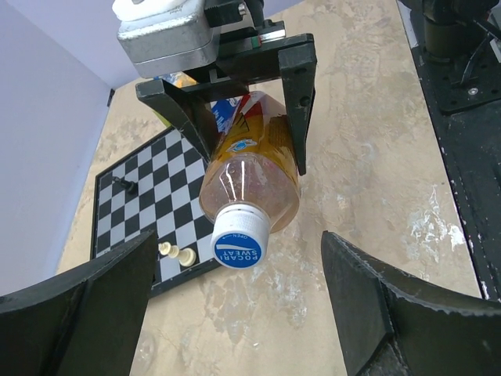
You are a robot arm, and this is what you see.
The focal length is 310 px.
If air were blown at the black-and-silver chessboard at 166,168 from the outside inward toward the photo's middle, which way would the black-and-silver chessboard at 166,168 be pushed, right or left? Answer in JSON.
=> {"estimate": "right"}
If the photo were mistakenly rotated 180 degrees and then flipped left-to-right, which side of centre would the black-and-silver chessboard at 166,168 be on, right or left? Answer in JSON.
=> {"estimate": "left"}
